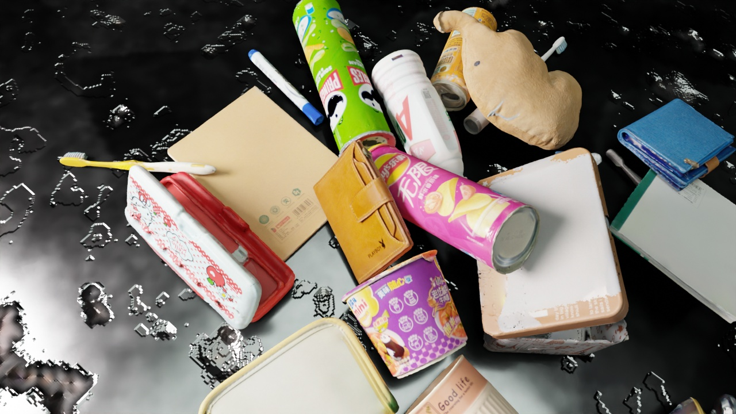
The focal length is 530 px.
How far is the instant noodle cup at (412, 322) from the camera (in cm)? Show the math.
Opposite edges: (342, 301), (436, 252)
True span ≈ 10.9 cm
Span in pixels = √((436 − 342)² + (301 − 252)²) = 106 px
Depth = focal length × true span ÷ span in pixels = 530 × 10.9 ÷ 106 = 54.5 cm
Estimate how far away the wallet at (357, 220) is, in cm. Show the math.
Opposite edges: (339, 156), (391, 265)
True span ≈ 13.1 cm
Span in pixels = √((391 − 339)² + (265 − 156)²) = 121 px
Depth = focal length × true span ÷ span in pixels = 530 × 13.1 ÷ 121 = 57.4 cm
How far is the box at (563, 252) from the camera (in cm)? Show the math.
Opposite edges: (559, 152), (559, 354)
True span ≈ 20.8 cm
Span in pixels = 354 − 152 = 202 px
Depth = focal length × true span ÷ span in pixels = 530 × 20.8 ÷ 202 = 54.6 cm
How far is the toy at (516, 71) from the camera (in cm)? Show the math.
Opposite edges: (434, 16), (572, 137)
True span ≈ 22.8 cm
Span in pixels = √((572 − 434)² + (137 − 16)²) = 184 px
Depth = focal length × true span ÷ span in pixels = 530 × 22.8 ÷ 184 = 65.7 cm
